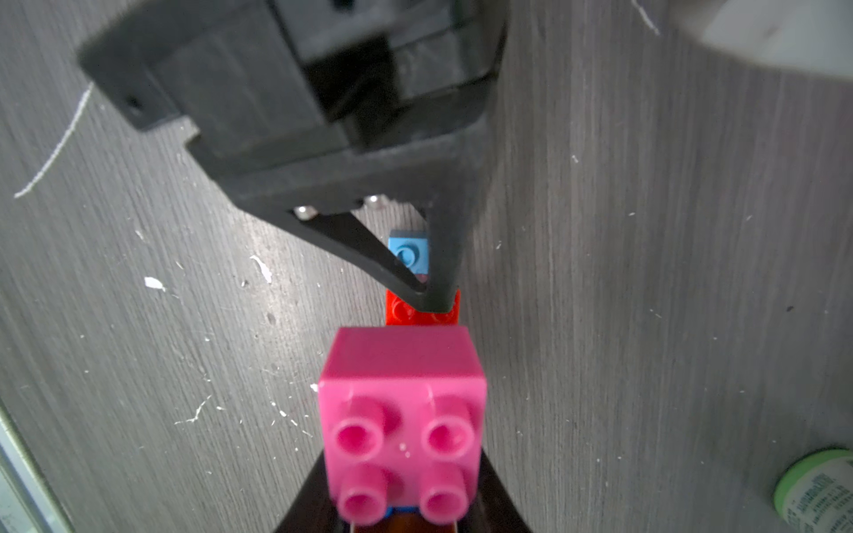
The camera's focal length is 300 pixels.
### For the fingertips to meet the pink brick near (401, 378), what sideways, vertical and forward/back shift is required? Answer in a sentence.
From the current fingertip position, the pink brick near (401, 378) is reached by moving 3 mm to the left, 45 mm up and 21 mm back.

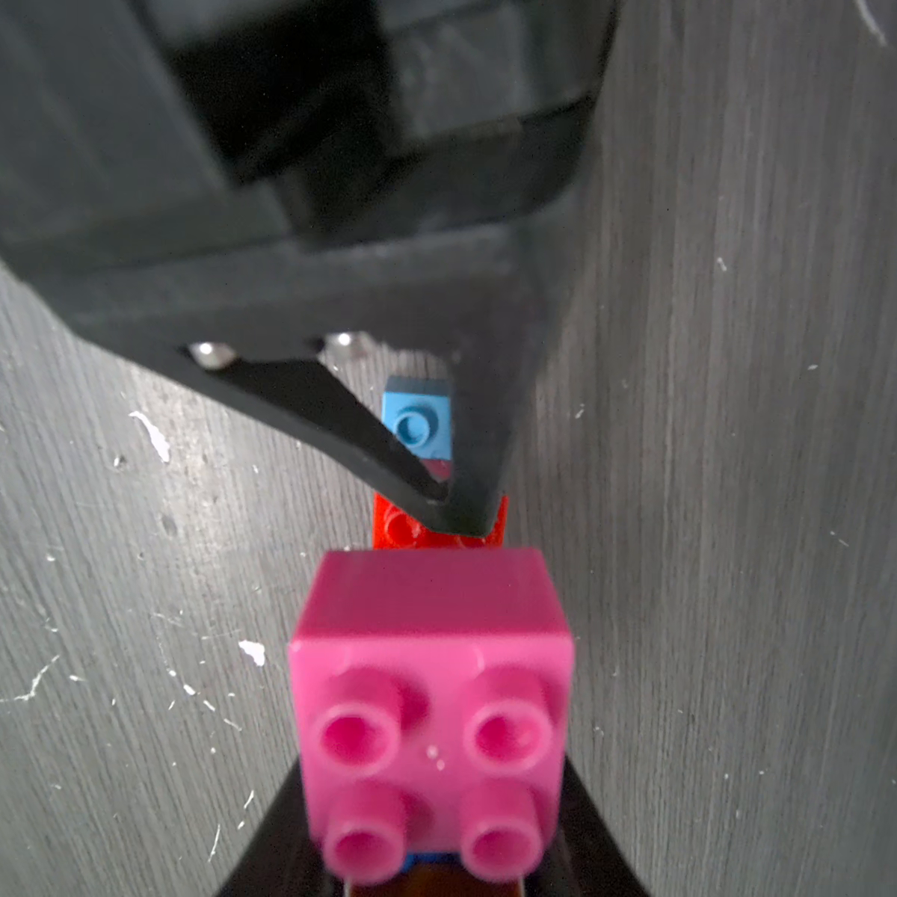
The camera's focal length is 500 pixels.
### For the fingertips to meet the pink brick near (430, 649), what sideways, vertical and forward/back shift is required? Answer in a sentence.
From the current fingertip position, the pink brick near (430, 649) is reached by moving 3 mm to the left, 44 mm up and 22 mm back.

